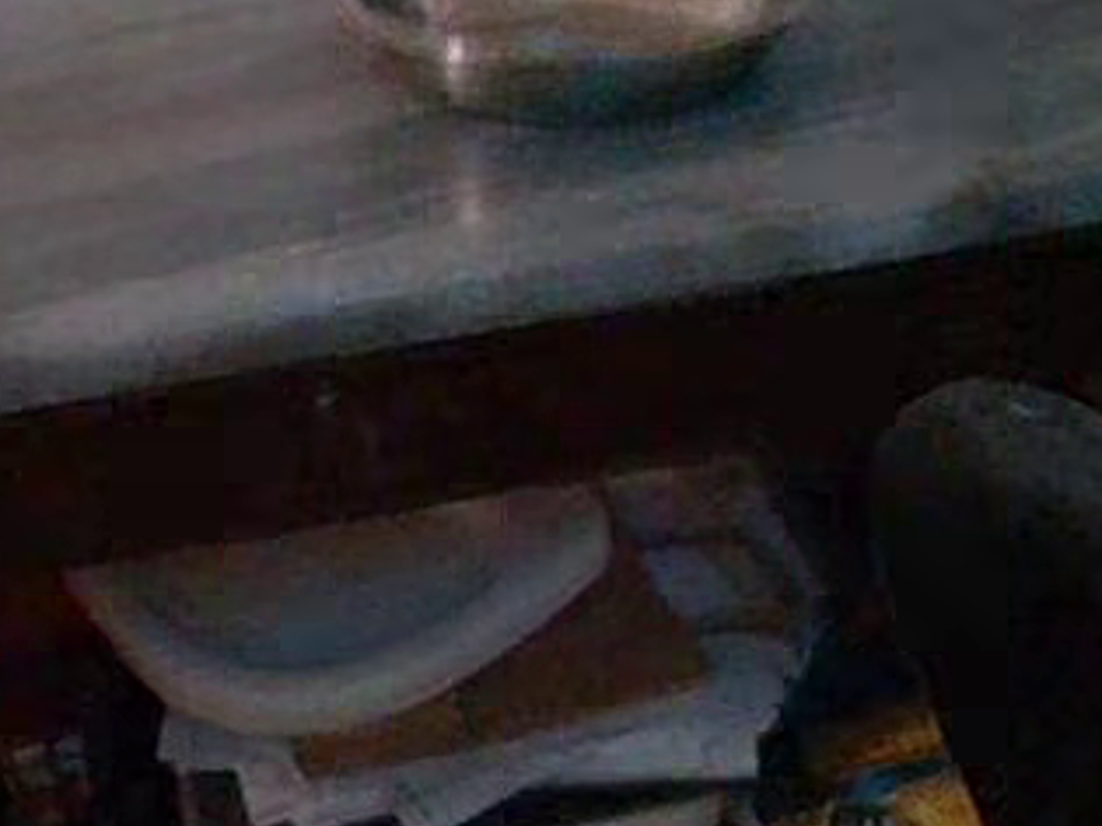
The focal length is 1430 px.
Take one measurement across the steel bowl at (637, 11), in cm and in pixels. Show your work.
Physical span ≈ 12.8 cm
Edges: (356, 28), (803, 2)
Span in pixels = sqrt((803 - 356)^2 + (28 - 2)^2) = 448 px
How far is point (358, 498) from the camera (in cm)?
37.5
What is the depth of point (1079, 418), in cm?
9.0
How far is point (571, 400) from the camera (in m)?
0.365
